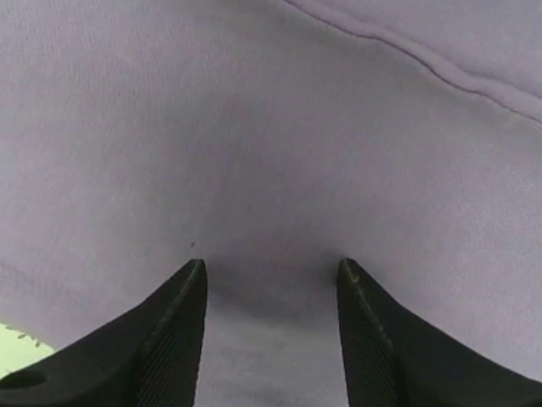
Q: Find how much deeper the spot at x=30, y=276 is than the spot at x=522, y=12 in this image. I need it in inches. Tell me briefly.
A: 1.8 inches more distance.
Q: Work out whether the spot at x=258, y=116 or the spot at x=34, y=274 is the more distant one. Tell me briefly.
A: Looks like the spot at x=34, y=274.
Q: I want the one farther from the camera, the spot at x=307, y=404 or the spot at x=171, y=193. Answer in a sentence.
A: The spot at x=307, y=404 lies farther out.
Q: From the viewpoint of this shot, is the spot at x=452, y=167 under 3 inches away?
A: no
